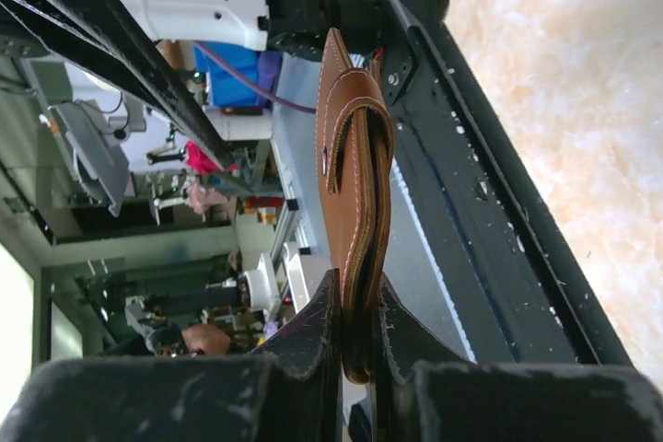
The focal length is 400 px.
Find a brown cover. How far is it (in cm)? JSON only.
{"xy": [354, 137], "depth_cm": 10.8}
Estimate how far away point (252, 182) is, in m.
3.893
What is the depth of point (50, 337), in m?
4.385
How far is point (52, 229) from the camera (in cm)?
451.0
